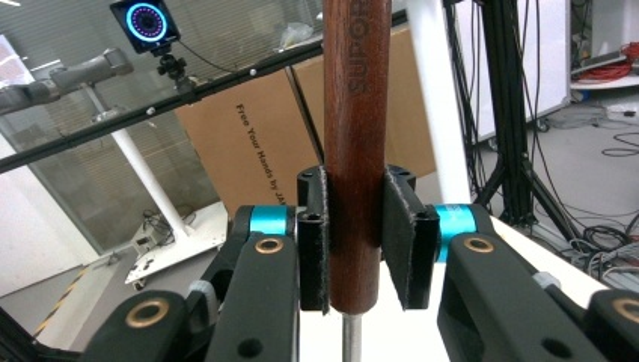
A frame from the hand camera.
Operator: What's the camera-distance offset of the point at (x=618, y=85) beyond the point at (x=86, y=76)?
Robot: It's 45 centimetres farther away.
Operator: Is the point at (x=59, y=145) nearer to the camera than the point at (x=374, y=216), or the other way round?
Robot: That's the point at (x=374, y=216).
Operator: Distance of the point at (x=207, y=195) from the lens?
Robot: It's roughly 265 centimetres from the lens.
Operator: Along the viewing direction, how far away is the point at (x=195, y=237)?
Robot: Looks like 228 centimetres.
